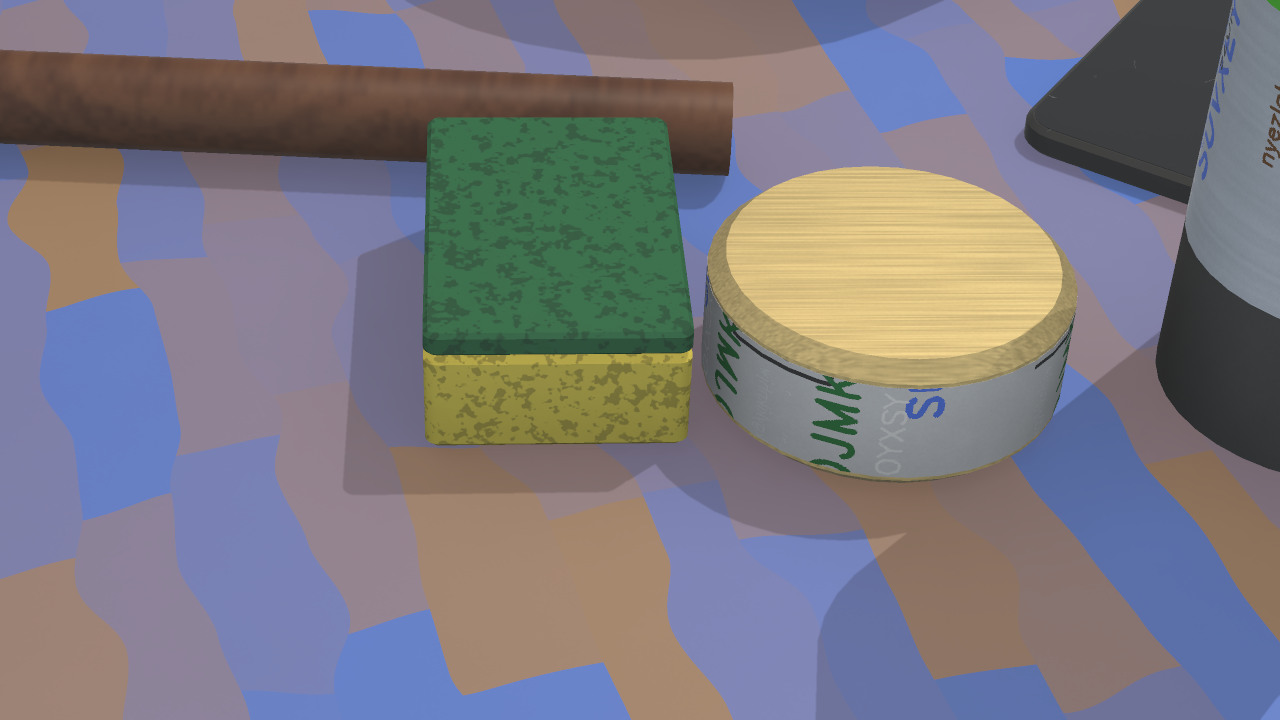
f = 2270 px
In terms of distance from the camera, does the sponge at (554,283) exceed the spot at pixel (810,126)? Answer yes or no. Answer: No.
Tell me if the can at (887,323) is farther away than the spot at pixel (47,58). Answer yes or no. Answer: No.
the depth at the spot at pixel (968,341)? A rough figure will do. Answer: Estimated at 496 mm.
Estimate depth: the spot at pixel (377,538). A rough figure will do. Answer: It's about 490 mm away.
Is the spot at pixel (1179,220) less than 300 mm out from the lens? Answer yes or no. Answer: No.
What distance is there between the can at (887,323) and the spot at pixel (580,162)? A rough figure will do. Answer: Close to 95 mm.
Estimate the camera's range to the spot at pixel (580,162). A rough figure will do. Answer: Close to 552 mm.
